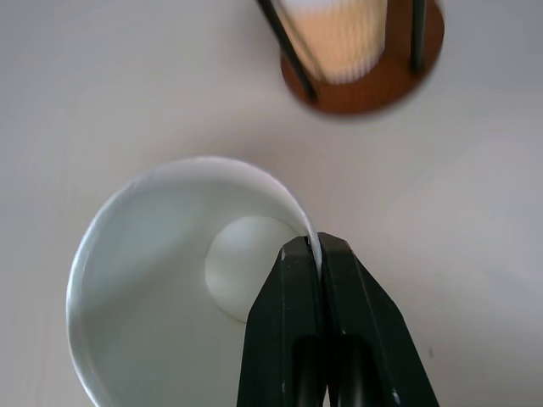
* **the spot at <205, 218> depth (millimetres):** 136
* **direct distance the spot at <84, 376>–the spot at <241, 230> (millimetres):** 80
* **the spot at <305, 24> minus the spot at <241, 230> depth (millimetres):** 22
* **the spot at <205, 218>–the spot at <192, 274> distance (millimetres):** 27
